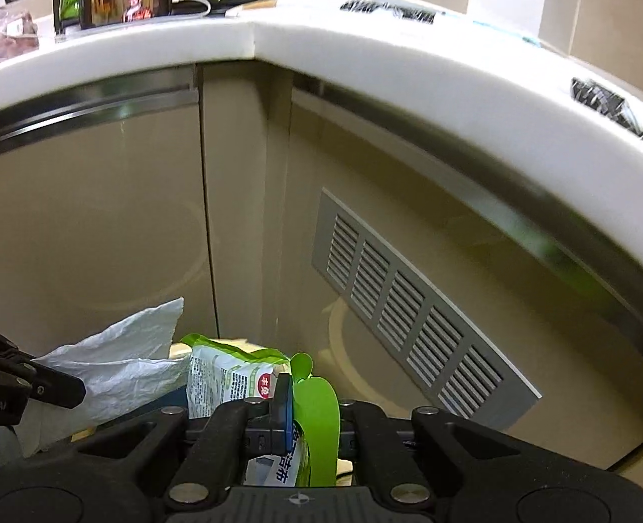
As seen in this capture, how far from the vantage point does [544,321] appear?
17.1 centimetres

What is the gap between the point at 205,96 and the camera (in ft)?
1.009

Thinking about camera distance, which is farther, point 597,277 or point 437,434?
point 597,277

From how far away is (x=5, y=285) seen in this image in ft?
0.823

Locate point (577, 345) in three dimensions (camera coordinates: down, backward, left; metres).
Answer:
(0.039, -0.155, -0.129)

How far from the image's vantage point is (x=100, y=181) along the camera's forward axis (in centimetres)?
28.5

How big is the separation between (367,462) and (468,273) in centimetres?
16.8

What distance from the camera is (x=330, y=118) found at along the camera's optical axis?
0.912 feet

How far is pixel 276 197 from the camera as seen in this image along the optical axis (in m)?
0.396

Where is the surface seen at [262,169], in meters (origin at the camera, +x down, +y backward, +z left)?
(-0.098, -0.388, 0.061)

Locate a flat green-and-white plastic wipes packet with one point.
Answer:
(229, 377)

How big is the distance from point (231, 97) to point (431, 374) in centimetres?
29.4

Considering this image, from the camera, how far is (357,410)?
9.3cm

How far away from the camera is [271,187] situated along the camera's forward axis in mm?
395

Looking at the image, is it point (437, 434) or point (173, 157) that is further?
point (173, 157)

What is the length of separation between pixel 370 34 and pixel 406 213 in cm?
11.8

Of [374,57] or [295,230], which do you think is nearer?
[374,57]

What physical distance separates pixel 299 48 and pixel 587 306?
249mm
